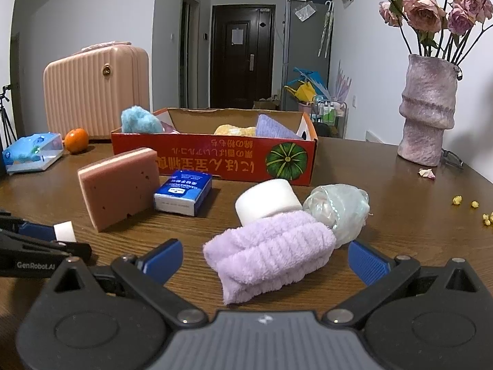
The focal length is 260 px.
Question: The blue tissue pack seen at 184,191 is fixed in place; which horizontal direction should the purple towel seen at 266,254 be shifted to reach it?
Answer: Left.

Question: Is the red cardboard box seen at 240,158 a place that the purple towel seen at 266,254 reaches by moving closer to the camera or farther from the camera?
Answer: Farther.

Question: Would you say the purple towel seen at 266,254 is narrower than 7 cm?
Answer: Yes.

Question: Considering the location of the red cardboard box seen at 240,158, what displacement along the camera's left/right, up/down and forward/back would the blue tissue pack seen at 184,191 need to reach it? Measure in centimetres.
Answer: 6 cm to the right / 4 cm up / 7 cm forward.

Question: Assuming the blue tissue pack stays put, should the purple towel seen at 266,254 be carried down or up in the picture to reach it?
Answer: Up.

